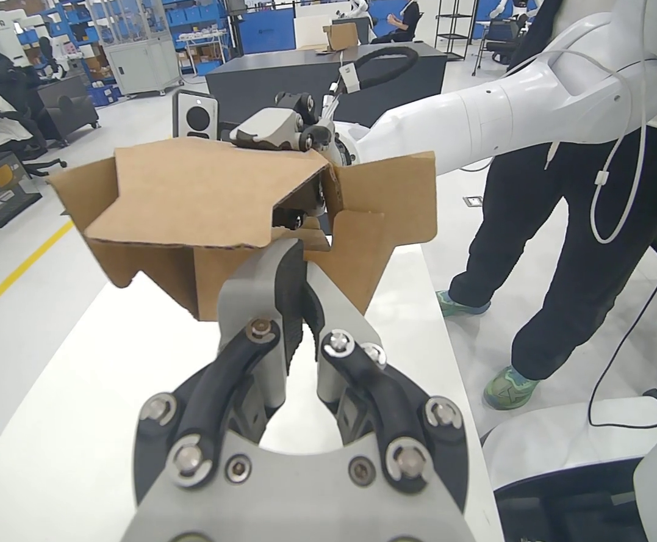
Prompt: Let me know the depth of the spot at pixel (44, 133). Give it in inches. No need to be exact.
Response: 109 inches

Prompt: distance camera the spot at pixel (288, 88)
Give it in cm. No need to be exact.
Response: 89 centimeters

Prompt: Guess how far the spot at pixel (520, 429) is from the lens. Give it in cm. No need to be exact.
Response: 67 centimeters

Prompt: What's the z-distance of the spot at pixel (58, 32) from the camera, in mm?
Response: 3732 millimeters

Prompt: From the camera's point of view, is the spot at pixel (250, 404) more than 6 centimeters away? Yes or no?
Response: Yes

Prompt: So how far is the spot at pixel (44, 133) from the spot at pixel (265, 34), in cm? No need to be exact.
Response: 415 centimeters

